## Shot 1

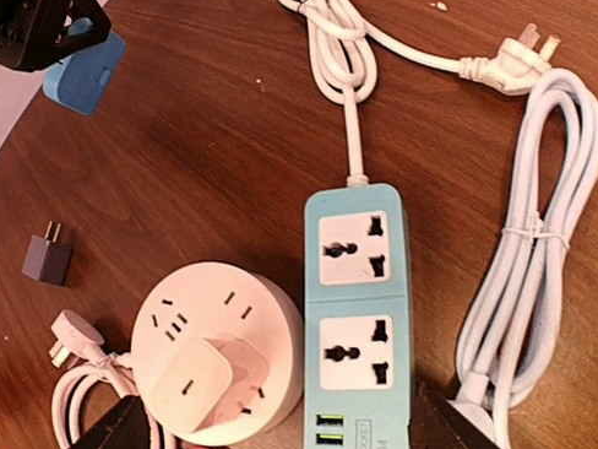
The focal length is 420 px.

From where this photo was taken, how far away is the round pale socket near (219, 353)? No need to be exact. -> 6 in
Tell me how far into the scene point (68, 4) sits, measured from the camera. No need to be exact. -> 7 in
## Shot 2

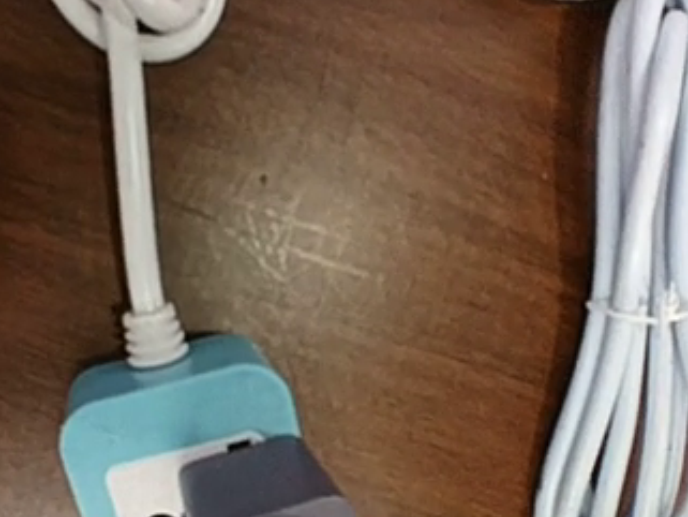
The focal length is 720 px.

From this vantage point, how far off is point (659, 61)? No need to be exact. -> 7 in
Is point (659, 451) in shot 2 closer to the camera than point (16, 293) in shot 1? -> Yes
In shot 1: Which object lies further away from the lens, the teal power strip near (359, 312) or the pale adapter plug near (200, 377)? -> The teal power strip
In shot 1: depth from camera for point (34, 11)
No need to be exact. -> 6 in
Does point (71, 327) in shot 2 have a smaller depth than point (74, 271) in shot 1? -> Yes
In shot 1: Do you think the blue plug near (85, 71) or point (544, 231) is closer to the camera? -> Point (544, 231)
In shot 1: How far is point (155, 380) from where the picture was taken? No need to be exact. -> 8 in
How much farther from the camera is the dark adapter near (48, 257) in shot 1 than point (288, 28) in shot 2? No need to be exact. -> 4 in
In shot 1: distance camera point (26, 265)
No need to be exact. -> 11 in
